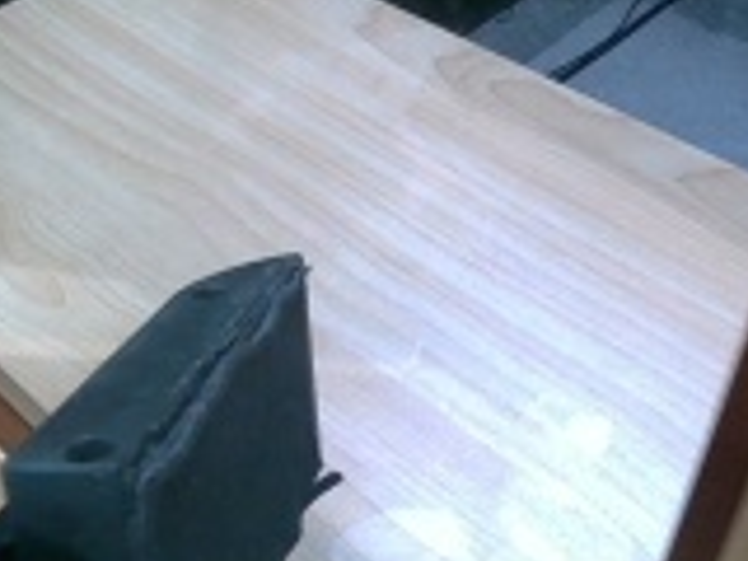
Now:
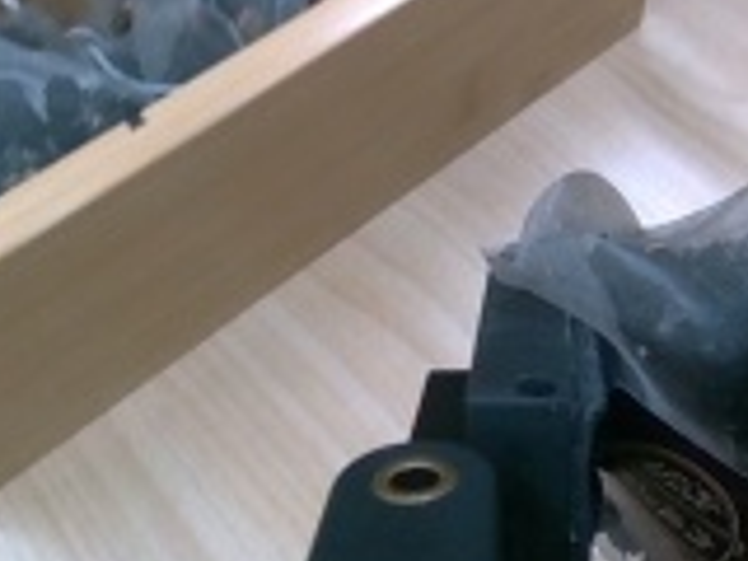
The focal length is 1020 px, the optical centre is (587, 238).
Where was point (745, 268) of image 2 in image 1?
moved
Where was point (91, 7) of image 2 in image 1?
out of view
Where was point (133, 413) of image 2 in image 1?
out of view
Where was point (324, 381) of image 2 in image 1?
out of view
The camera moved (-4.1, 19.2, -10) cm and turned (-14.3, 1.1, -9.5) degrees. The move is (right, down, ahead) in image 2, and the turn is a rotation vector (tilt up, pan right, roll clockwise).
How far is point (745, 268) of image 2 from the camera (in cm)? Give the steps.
Same point in image 1: it moved, so can't triangulate
Depth ≈ 9.6 cm
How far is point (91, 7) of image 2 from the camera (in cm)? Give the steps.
Same point in image 1: out of view, so can't triangulate
Depth ≈ 25.3 cm
